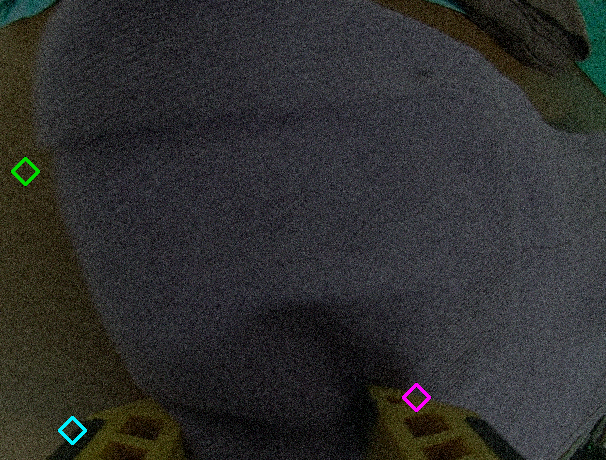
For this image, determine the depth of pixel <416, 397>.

7.5 centimetres

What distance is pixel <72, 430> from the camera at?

7.5 centimetres

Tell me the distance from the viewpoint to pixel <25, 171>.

7.4 centimetres

